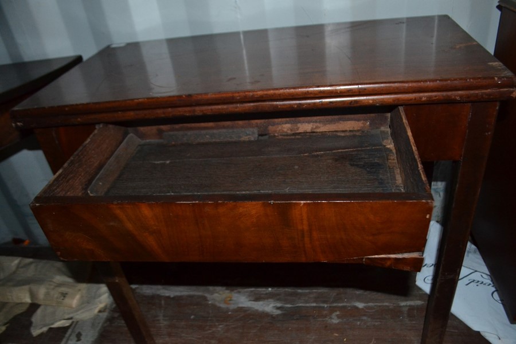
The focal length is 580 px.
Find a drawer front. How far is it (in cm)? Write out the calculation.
Position in the image: (236, 229)
Opposite edges: (47, 232), (425, 232)
Apparent size = 425 - 47 = 378 px
Physical size ~ 57.0 cm
Distance = focal length * physical size / apparent size = 580 * 57.0 / 378 = 87.5 cm
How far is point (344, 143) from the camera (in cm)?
110.6
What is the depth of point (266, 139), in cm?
116.3
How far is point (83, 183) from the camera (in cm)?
99.9
